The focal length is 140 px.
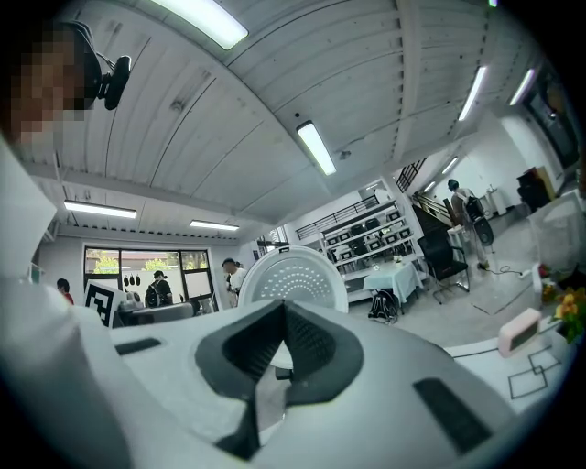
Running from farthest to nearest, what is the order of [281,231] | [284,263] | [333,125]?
[281,231] > [333,125] > [284,263]

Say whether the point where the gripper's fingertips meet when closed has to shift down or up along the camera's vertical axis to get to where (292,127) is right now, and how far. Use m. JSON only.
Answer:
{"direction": "up", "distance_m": 1.459}

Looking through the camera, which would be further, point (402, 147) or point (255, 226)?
point (255, 226)

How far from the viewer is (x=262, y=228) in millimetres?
4400

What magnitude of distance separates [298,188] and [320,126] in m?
1.498

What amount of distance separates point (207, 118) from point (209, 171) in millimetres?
851

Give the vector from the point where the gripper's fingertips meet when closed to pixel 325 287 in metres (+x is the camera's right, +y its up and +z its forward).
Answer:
(0.114, -0.089, 0.238)

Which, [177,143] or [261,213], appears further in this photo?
[261,213]

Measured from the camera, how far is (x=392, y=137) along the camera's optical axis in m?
2.004

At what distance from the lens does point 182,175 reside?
1.696m

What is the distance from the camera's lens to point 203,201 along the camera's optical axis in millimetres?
2441

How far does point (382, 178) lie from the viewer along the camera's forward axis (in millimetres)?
2876

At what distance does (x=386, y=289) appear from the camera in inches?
72.22

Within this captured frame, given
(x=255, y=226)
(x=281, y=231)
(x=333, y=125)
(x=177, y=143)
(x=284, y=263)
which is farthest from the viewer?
(x=281, y=231)

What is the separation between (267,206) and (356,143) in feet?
7.931

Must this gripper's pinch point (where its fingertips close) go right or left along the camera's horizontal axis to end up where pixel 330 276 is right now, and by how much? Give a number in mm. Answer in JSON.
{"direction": "right", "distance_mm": 126}

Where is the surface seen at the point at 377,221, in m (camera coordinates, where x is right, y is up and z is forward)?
(1.987, 0.267, 2.637)

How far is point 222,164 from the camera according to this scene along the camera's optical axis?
1805 mm

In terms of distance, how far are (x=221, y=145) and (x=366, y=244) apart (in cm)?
318.5

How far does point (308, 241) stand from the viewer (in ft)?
20.665

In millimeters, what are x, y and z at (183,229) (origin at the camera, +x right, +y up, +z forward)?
(-2661, 111, 3158)

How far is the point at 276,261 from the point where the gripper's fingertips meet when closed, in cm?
21.0

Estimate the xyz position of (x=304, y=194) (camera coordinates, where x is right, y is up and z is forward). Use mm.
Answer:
(484, 981, 3378)

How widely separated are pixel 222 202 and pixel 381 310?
3493 millimetres

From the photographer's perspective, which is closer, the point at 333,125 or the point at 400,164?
the point at 333,125

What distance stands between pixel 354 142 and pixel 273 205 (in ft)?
7.543

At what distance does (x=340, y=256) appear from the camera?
118.67 inches
